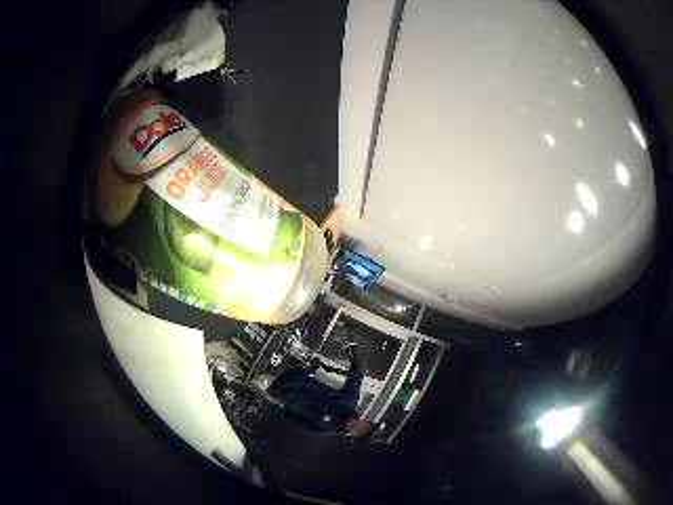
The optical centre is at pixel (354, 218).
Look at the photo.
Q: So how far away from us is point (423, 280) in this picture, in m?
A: 1.229m
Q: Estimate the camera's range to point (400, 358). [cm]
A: 157.5cm
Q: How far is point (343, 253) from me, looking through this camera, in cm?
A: 156.8cm
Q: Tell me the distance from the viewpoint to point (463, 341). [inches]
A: 74.7in
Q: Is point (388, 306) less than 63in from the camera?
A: no
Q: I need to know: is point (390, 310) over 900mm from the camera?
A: yes
